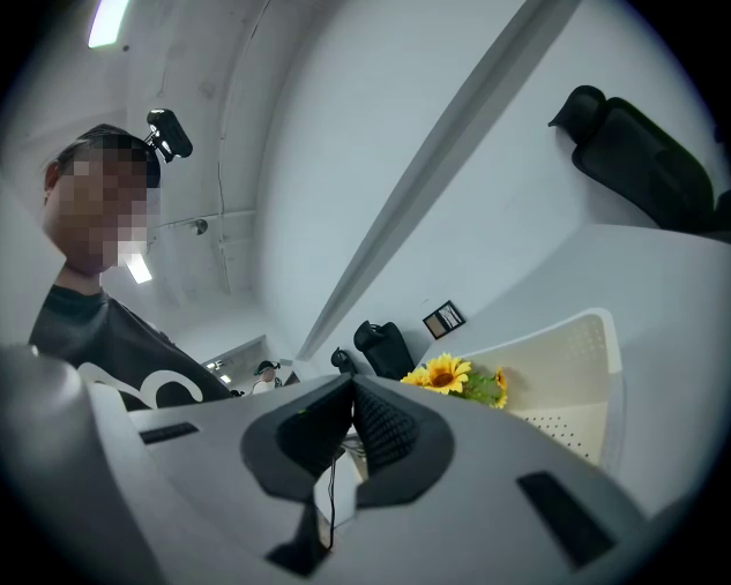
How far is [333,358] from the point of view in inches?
67.33

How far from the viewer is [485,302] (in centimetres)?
79.7

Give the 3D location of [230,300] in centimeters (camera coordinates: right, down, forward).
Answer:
(-229.3, 14.0, 252.2)

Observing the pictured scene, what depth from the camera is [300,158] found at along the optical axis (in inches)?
42.13

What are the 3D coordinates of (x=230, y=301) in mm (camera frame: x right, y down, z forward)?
(-2284, 160, 2511)

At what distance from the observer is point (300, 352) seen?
2222mm

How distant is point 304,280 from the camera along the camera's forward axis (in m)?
1.521

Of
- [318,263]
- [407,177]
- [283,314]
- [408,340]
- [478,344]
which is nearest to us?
[478,344]

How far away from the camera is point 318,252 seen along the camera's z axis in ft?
4.164

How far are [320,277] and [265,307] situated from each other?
1790mm

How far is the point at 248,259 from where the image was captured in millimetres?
2314

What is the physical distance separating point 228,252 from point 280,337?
150.1cm

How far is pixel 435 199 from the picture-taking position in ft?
2.606

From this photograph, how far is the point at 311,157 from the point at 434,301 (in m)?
1.262

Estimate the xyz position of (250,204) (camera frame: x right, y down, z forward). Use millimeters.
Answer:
(-1345, -1030, 1688)

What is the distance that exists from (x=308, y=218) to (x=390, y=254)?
680 millimetres

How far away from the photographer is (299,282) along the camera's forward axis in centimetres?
157.3

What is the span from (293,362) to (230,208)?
2.324 m

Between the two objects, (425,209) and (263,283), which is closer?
(425,209)

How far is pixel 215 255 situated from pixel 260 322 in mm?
1262

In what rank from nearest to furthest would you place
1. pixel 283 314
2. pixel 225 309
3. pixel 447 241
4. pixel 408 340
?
pixel 447 241, pixel 408 340, pixel 283 314, pixel 225 309

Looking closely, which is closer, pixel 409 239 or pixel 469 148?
pixel 469 148

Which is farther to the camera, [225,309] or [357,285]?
[225,309]
